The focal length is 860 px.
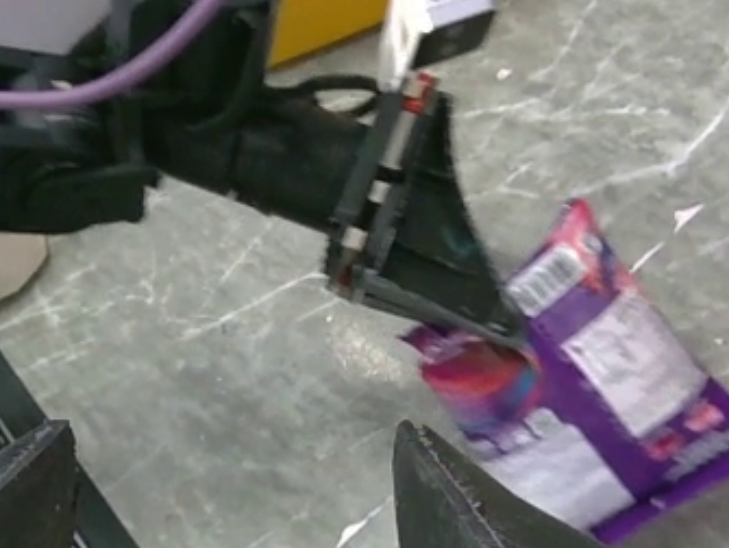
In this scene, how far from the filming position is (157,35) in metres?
0.350

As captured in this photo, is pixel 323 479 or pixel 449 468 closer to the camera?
pixel 449 468

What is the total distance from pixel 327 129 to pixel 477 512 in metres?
0.325

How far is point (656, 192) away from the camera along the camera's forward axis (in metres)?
0.603

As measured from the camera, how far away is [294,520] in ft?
1.791

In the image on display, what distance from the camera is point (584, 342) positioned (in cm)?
42.0

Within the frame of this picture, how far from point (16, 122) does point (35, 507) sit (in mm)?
289

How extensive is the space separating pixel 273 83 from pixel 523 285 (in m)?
0.379

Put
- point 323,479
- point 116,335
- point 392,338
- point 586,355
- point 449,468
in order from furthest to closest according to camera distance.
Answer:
1. point 116,335
2. point 392,338
3. point 323,479
4. point 586,355
5. point 449,468

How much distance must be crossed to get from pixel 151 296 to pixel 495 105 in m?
0.298

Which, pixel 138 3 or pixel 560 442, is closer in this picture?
pixel 138 3

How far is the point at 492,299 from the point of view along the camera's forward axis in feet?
1.356

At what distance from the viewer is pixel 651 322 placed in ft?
1.424

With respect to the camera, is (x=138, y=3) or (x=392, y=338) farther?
(x=392, y=338)

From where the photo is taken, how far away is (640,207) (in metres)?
0.600

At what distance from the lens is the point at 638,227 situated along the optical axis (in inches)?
23.37

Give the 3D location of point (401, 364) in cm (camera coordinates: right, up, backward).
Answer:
(2.4, -6.1, -58.2)

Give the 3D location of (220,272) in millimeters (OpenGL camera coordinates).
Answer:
(-110, 1, -648)

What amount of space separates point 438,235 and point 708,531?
0.797 ft

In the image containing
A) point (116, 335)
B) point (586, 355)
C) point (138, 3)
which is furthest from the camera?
point (116, 335)

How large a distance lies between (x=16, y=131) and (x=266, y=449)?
0.959 feet

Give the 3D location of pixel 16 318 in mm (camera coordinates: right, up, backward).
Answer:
(-285, -36, -672)

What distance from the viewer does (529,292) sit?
41.7 centimetres
